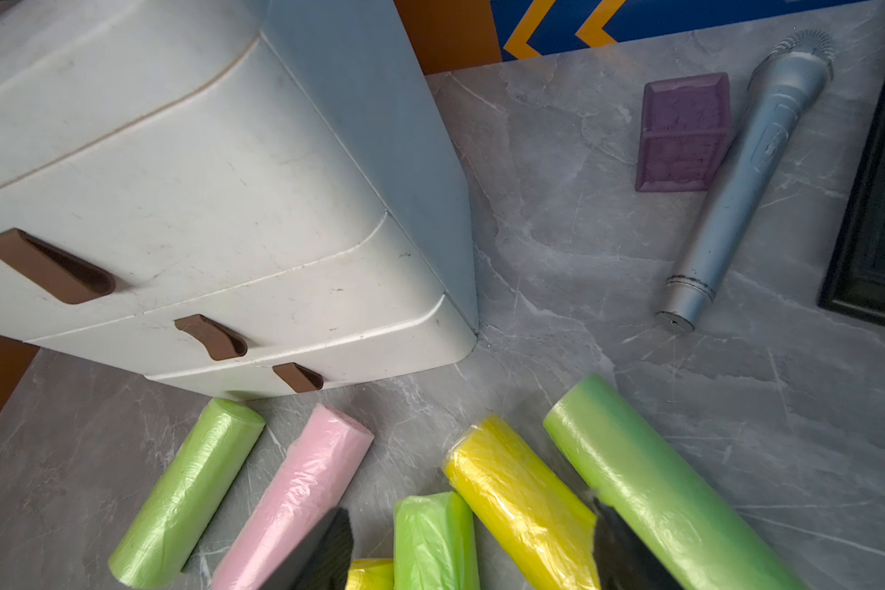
fingertip-nearest of the plain pink roll near (324, 455), the outer green roll near (437, 572): The outer green roll.
sideways offset of the top drawer near (225, 192) from fingertips: 4 inches left.
Image vertical correction to aim the gripper at the top drawer near (225, 192): Up.
depth of the top drawer near (225, 192): 5 inches.
